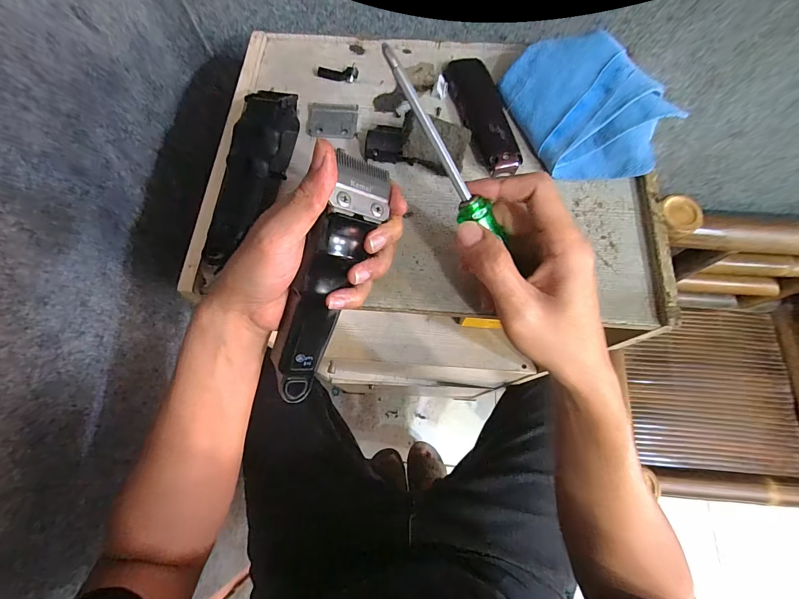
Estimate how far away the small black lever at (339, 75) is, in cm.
37.0
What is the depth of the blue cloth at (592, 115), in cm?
32.1
